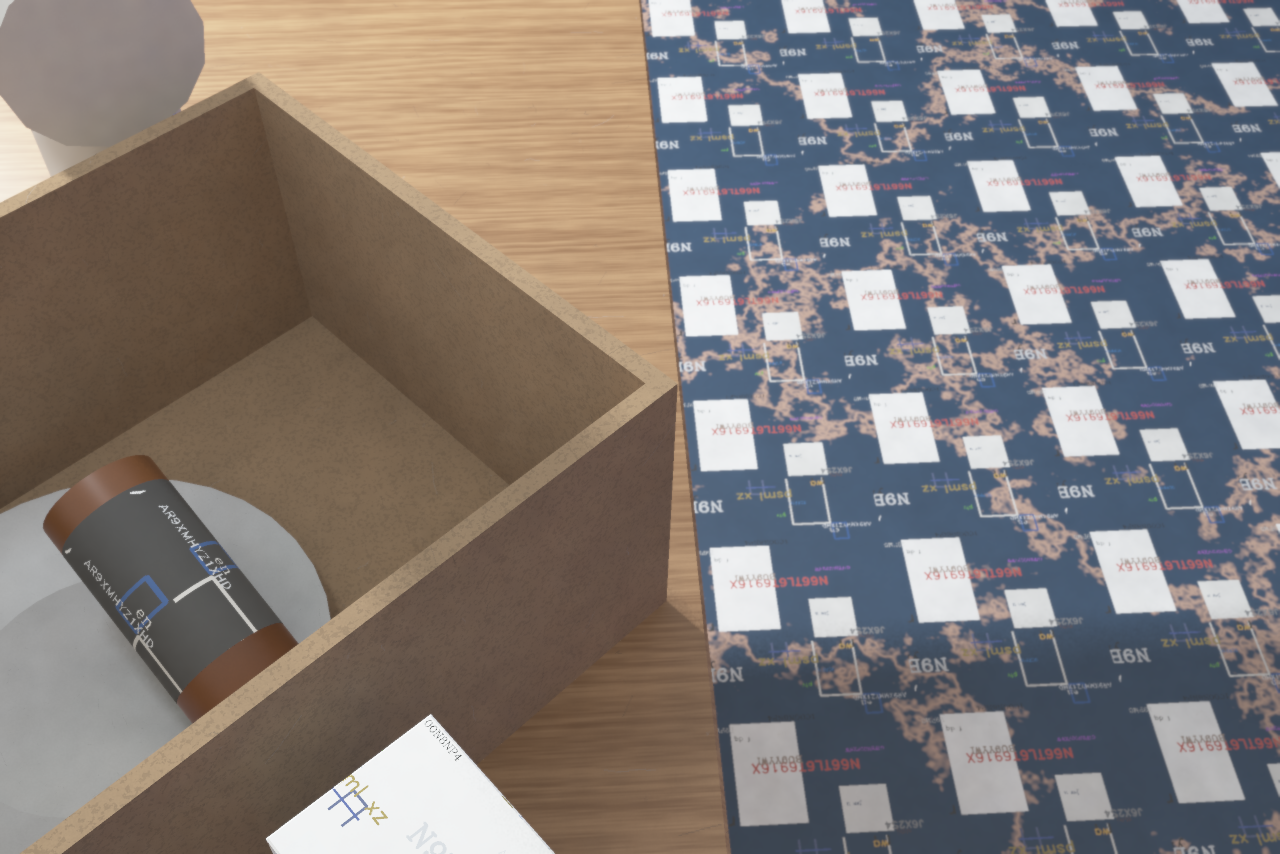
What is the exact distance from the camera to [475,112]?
0.944 m

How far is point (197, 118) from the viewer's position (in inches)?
26.29

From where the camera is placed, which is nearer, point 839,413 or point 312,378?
point 312,378

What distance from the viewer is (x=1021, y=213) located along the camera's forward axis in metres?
1.850

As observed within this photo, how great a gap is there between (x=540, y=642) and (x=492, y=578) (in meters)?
0.079

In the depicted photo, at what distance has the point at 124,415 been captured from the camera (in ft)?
2.446

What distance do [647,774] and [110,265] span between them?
14.58 inches

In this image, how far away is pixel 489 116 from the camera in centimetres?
94.1

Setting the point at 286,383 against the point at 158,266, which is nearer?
the point at 158,266

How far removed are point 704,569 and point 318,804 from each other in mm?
1039

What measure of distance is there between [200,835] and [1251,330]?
157.2 centimetres

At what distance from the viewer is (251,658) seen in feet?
1.903

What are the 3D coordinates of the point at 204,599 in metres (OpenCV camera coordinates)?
(-0.190, 0.075, 0.585)

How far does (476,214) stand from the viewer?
2.874 feet

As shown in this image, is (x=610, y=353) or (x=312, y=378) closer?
(x=610, y=353)

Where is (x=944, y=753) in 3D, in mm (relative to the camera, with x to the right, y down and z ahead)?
(304, 326, 1338)

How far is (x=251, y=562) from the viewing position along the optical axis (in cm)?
68.2
